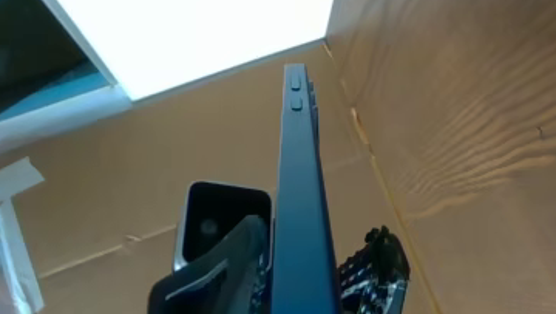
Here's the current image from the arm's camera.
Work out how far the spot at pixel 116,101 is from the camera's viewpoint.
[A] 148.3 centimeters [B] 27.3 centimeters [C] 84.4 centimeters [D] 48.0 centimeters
C
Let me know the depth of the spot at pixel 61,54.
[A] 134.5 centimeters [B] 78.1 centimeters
B
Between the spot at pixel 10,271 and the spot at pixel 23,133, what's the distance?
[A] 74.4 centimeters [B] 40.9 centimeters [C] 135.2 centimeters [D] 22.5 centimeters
D
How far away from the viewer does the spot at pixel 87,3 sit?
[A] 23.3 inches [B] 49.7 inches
A
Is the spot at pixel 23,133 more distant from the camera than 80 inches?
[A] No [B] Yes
A
